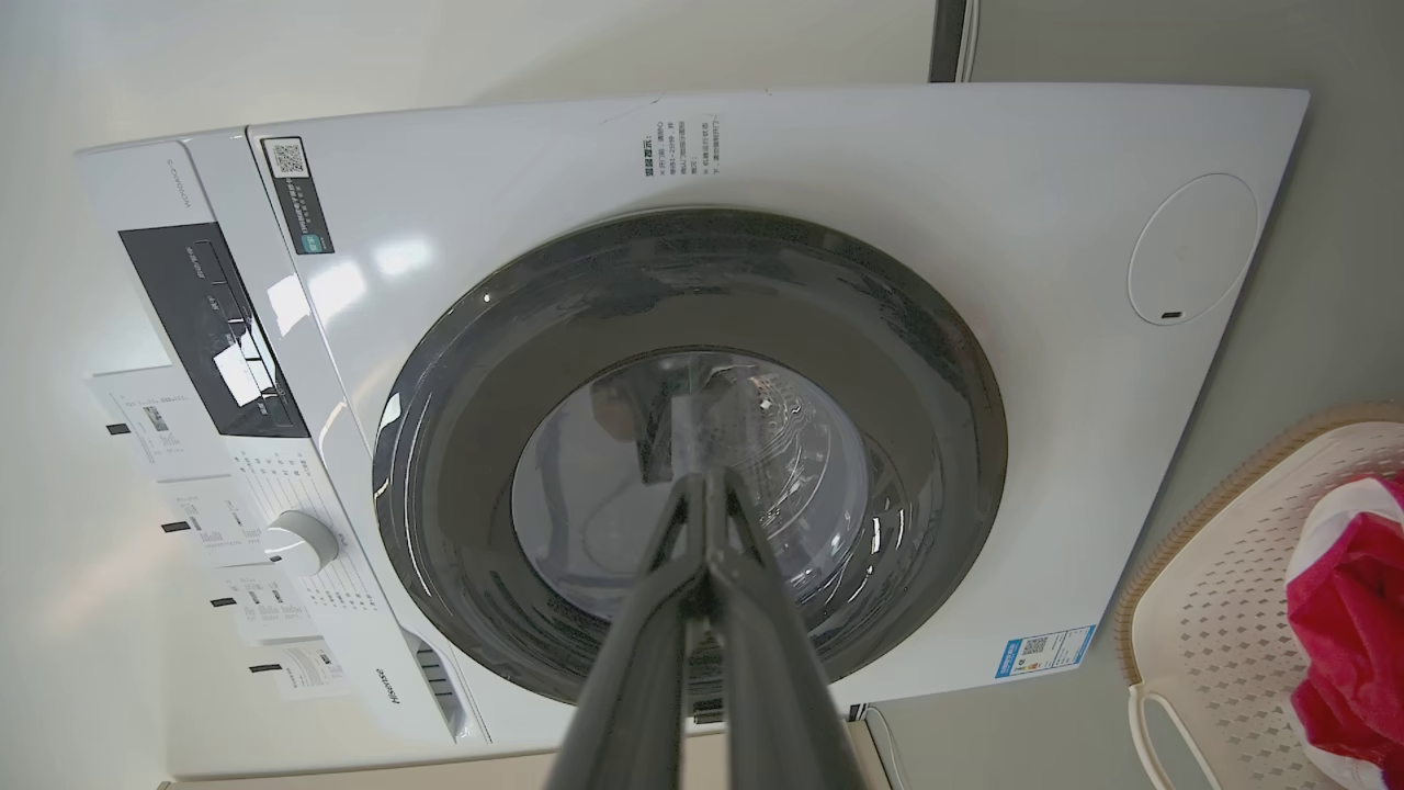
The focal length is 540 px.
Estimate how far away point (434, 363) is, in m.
0.340
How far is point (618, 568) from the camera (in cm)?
48.9
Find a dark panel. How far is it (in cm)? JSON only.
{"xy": [208, 330], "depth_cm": 36.2}
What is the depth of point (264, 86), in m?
0.716
